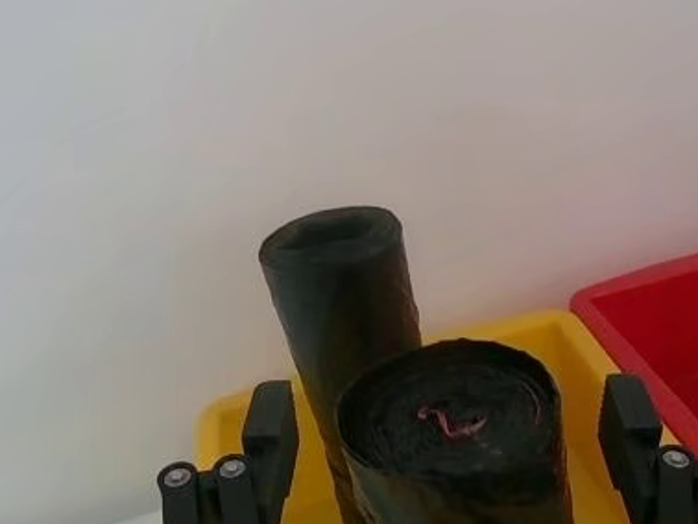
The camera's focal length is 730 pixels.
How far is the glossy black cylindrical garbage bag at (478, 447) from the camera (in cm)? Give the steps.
Real size ~ 4.2 cm
Edges: (348, 462), (561, 439)
Size in the image = sqrt((561 - 348)**2 + (462 - 439)**2) = 214 px
Distance from the camera = focal length * real size / size in the image = 730 * 4.2 / 214 = 14.3 cm
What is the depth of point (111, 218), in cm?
29.7
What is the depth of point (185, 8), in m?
0.27
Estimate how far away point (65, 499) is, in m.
0.36
